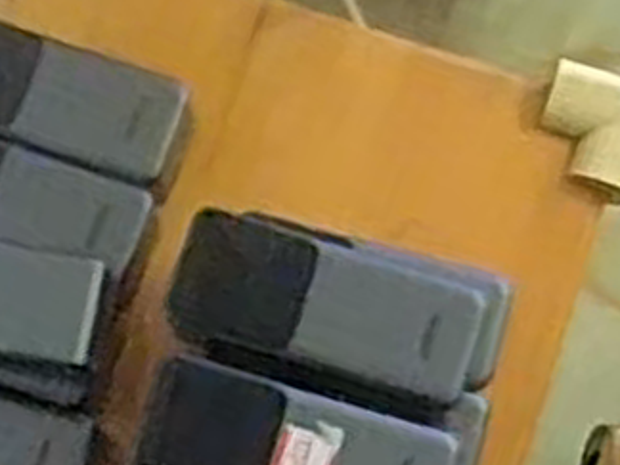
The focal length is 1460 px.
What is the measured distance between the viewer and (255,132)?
0.749 metres

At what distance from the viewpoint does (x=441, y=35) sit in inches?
48.75

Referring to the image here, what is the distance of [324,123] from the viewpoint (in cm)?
75.0

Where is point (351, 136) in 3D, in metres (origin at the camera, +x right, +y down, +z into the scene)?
(0.021, -0.049, 0.752)

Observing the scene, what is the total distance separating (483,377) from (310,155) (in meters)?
0.159

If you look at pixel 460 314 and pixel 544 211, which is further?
pixel 544 211

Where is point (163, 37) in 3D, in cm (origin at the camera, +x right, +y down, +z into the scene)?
(-7.5, -10.0, 74.8)

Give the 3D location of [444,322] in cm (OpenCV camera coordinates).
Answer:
(5.6, 3.8, 61.7)

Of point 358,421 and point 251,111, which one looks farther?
point 251,111

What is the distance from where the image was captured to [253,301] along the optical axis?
0.629m

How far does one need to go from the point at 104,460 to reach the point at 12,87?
0.182 metres

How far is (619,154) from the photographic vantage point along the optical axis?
0.741 metres

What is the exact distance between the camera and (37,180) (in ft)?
2.235

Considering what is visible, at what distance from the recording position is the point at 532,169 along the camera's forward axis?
74.4 cm

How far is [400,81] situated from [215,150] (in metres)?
0.100

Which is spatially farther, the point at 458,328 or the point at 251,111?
the point at 251,111

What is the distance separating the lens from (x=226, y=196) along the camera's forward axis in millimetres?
752

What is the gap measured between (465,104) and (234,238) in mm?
171

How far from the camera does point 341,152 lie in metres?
0.752

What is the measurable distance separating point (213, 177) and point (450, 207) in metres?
0.122

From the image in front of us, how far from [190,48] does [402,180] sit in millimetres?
128
